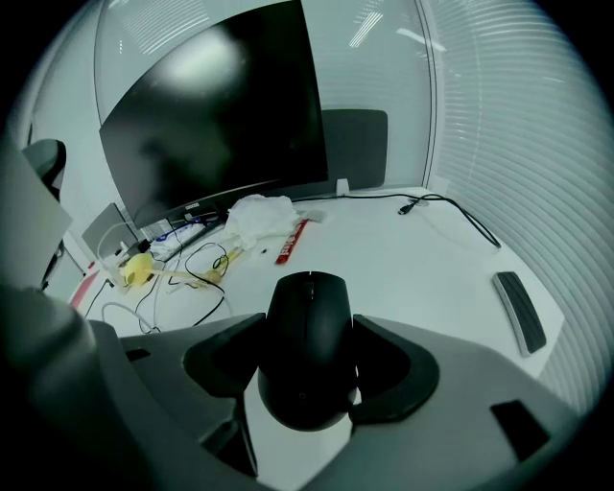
Can you tell how far the spot at (342, 133) is from the camera? Roughly is fine. Write numbers in words.
thirty-three centimetres
Can you tell how far the spot at (230, 258) is from the camera? Roughly is fine. Write numbers in words.
twenty-eight centimetres
Can you tell how far the black computer mouse at (309, 349) is from the camera? Roughly is fine. Write numbers in words.
eight centimetres
